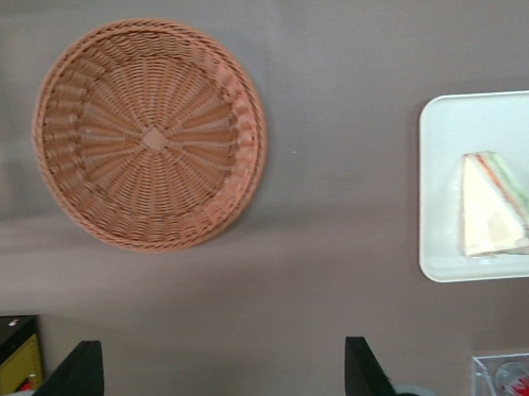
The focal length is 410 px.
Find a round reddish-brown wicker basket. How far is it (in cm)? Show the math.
Location: (150, 140)
Endpoints: (34, 135), (266, 135)
Size in pixels = 266 - 34 = 232 px
True size ~ 29.4 cm
Depth = focal length * true size / size in pixels = 410 * 29.4 / 232 = 52.0 cm
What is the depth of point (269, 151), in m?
0.577
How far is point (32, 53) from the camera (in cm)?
56.1
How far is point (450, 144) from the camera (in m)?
0.568
